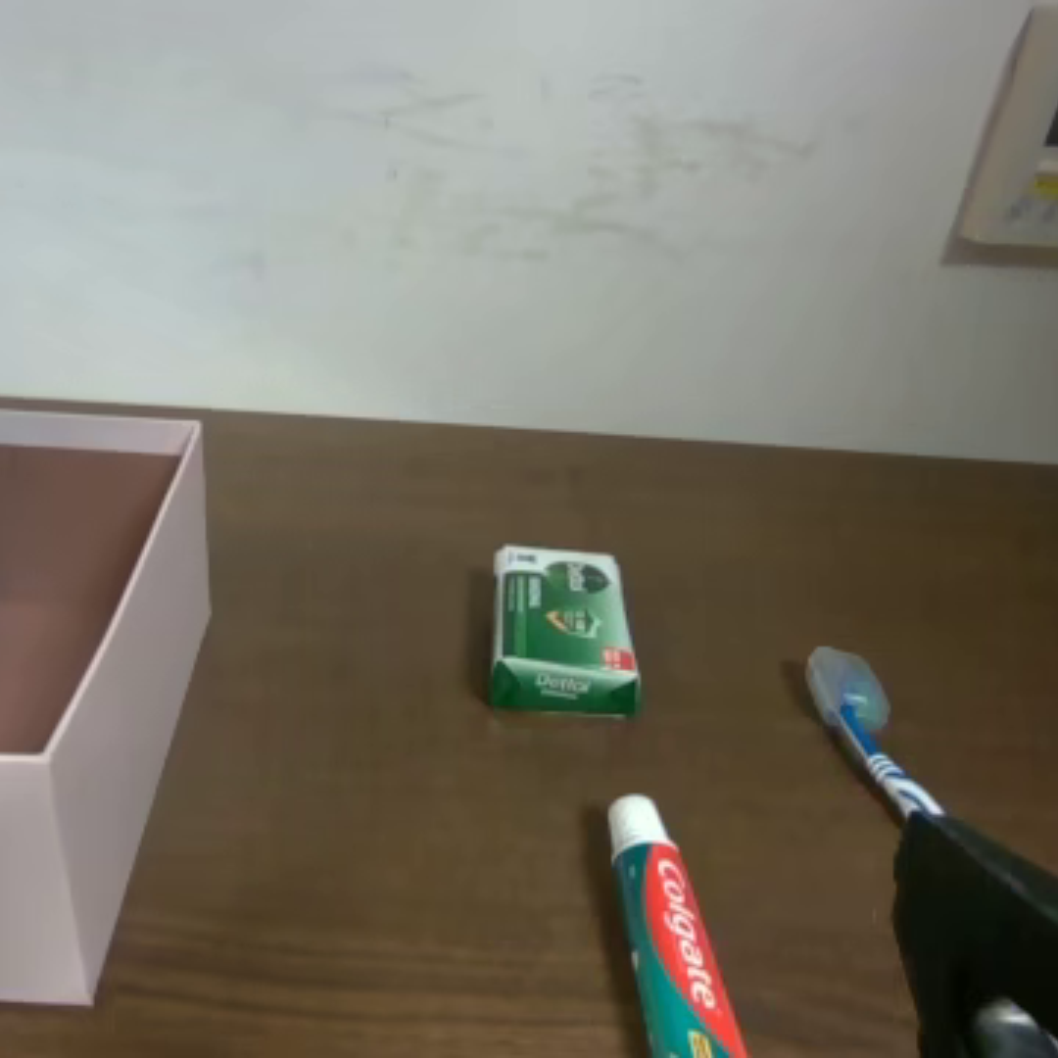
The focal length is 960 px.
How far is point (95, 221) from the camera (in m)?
0.57
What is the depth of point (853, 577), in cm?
48.6
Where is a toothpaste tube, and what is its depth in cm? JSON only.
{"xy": [650, 900], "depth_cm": 27.7}
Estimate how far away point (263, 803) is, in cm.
32.7
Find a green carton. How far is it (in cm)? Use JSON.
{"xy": [565, 671], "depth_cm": 36.5}
